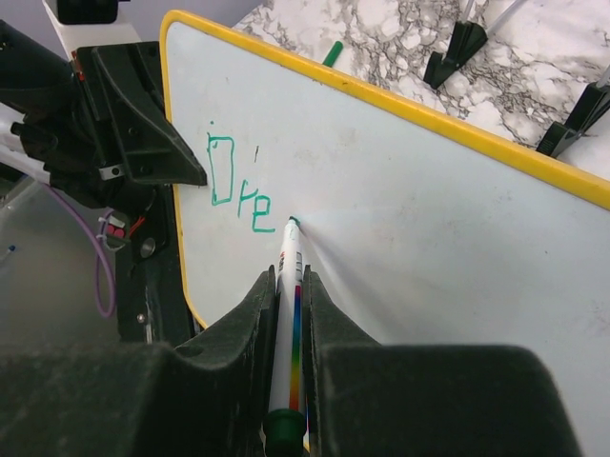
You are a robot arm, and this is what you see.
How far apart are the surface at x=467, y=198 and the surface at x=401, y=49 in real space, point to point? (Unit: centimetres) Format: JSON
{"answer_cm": 38.4}

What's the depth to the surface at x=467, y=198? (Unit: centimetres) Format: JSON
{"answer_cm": 12.6}

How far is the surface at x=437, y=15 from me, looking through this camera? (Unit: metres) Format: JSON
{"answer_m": 0.436}

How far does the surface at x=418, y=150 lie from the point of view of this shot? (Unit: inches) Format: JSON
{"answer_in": 5.2}

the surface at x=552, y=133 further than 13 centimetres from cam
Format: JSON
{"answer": true}

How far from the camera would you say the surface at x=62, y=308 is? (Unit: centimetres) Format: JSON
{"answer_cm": 60.1}

